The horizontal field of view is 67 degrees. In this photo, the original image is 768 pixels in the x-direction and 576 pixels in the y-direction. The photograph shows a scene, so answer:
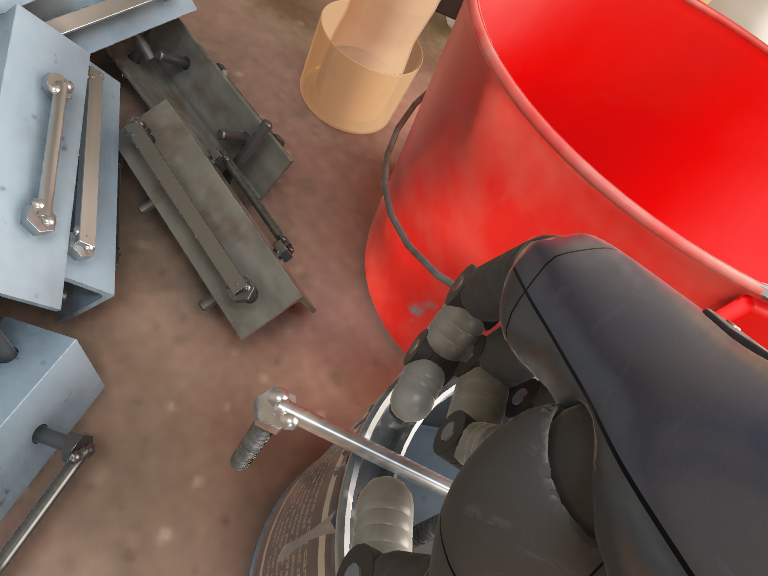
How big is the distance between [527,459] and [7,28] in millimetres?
317

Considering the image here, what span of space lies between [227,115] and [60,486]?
0.844 feet

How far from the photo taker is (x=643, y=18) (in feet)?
1.272

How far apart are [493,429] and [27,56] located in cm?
28.2

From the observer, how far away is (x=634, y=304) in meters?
0.103

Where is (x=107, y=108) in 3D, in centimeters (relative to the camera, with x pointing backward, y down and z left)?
(-34.2, -10.5, 16.2)

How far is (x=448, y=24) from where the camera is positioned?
0.628 meters

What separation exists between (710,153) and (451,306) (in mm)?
348

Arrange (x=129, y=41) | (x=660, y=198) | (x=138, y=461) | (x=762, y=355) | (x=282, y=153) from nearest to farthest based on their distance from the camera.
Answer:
(x=762, y=355)
(x=138, y=461)
(x=282, y=153)
(x=129, y=41)
(x=660, y=198)

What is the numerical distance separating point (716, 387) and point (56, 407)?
27.3 cm

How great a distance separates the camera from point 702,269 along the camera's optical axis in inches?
8.86

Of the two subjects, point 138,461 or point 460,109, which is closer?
point 460,109

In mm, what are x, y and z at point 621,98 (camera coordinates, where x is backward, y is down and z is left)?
(-430, -139, -175)

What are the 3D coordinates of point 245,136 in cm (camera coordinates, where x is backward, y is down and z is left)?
(-39.3, -10.2, 9.3)

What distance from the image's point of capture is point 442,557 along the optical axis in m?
0.108

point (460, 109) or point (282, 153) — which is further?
point (282, 153)

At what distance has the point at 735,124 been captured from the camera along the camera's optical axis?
0.416m

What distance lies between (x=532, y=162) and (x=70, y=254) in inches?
8.45

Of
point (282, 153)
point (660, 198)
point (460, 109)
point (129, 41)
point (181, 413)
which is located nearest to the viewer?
point (460, 109)

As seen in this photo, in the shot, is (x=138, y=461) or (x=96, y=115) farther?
(x=96, y=115)

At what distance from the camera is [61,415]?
272 mm

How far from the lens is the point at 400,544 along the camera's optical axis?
0.150 meters

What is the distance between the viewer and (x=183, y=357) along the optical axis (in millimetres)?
323
